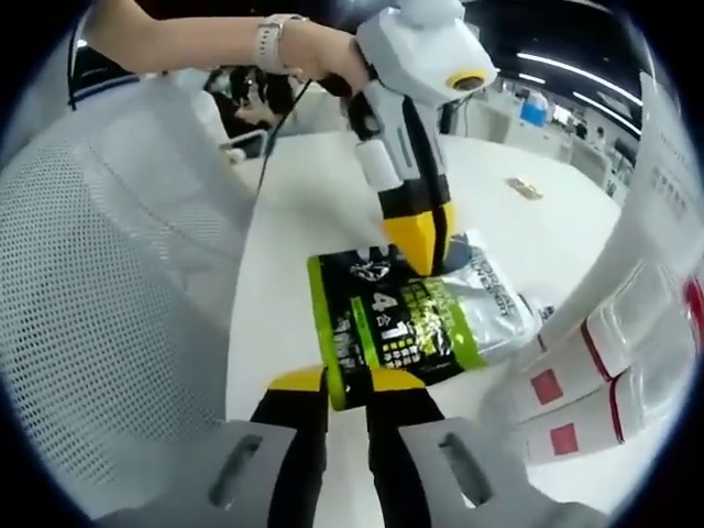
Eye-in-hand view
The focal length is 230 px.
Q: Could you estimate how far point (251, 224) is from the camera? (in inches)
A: around 8.7 inches
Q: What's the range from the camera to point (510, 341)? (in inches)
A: around 5.0 inches
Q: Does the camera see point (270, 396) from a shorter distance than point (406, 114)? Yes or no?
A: yes
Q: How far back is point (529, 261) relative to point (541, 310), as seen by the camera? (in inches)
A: around 1.7 inches
